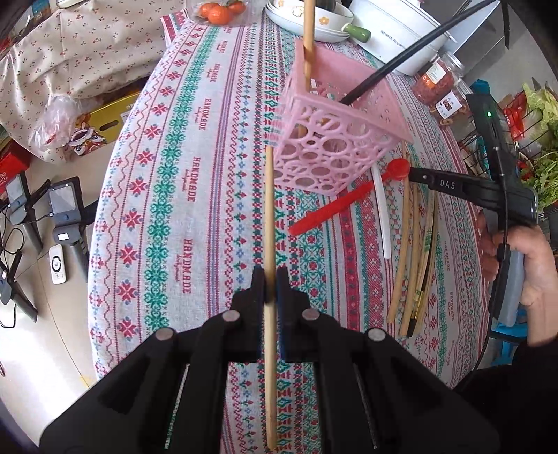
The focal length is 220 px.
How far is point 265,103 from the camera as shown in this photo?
205 millimetres

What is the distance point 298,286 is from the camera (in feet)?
0.53

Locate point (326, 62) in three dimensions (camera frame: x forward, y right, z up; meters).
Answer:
(0.123, 0.042, 0.116)

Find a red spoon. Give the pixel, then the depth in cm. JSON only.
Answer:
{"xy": [334, 206], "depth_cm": 18.6}

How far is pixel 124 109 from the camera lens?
386 millimetres

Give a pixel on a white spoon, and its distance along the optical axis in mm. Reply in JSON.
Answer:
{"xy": [382, 216], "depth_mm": 197}

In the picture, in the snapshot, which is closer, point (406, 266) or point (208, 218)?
point (208, 218)

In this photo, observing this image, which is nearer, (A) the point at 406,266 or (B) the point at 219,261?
(B) the point at 219,261

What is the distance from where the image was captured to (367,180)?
0.21 m

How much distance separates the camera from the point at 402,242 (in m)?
0.20

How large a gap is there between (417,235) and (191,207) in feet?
0.79

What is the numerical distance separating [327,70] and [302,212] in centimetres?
11.9

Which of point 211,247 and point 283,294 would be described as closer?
point 283,294

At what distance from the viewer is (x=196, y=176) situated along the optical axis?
168 mm

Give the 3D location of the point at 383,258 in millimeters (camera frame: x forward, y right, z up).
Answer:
(188, 113, -38)

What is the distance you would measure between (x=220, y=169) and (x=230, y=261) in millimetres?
77

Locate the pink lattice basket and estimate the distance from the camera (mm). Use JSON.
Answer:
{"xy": [334, 139], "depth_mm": 122}

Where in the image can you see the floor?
(42,279)

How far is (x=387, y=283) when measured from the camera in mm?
181

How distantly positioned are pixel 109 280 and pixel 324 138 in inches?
7.13

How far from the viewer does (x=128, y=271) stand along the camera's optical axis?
0.436 ft

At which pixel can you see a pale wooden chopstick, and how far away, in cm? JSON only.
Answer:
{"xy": [267, 209], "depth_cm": 13.0}
